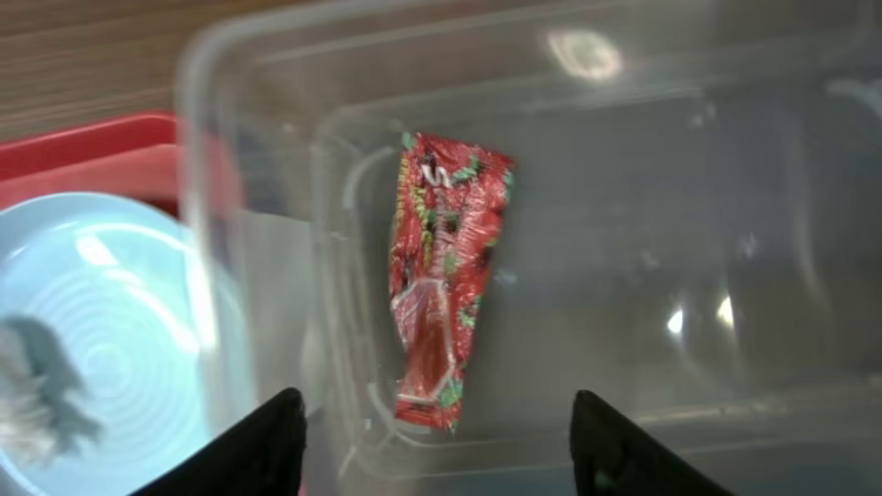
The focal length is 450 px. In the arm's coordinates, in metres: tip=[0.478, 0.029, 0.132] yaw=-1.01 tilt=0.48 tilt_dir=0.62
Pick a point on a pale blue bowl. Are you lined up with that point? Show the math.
Pale blue bowl: pixel (93, 248)
Going straight down, the gripper lands at: (444, 335)
Gap right in the picture ≈ -0.185 m
Gap up in the picture ≈ 0.040 m
Picture right, in the arm's axes = (cos(yaw), sin(yaw)) = (cos(-1.01), sin(-1.01)) = (0.532, -0.847)
Picture up, in the arm's axes = (-sin(yaw), cos(yaw)) = (0.847, 0.532)
Move = gap right * picture right + gap up * picture up = -0.185 * (0.532, -0.847) + 0.040 * (0.847, 0.532) = (-0.065, 0.178) m
Goal = tip + move = (0.478, 0.029) + (-0.065, 0.178) = (0.413, 0.207) m
Distance to move = sqrt((-0.065)^2 + 0.178^2) = 0.189 m
Lined up (within 0.02 m)? 0.189 >= 0.02, so no
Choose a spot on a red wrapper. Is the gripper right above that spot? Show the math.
Red wrapper: pixel (455, 177)
Going straight down, the gripper lands at: (444, 335)
Gap right in the picture ≈ 0.006 m
Gap up in the picture ≈ 0.071 m
Picture right, in the arm's axes = (cos(yaw), sin(yaw)) = (cos(-1.01), sin(-1.01)) = (0.532, -0.847)
Picture up, in the arm's axes = (-sin(yaw), cos(yaw)) = (0.847, 0.532)
Move = gap right * picture right + gap up * picture up = 0.006 * (0.532, -0.847) + 0.071 * (0.847, 0.532) = (0.063, 0.033) m
Goal = tip + move = (0.478, 0.029) + (0.063, 0.033) = (0.541, 0.062) m
Distance to move = sqrt(0.063^2 + 0.033^2) = 0.071 m
Lined up (within 0.02 m)? 0.071 >= 0.02, so no
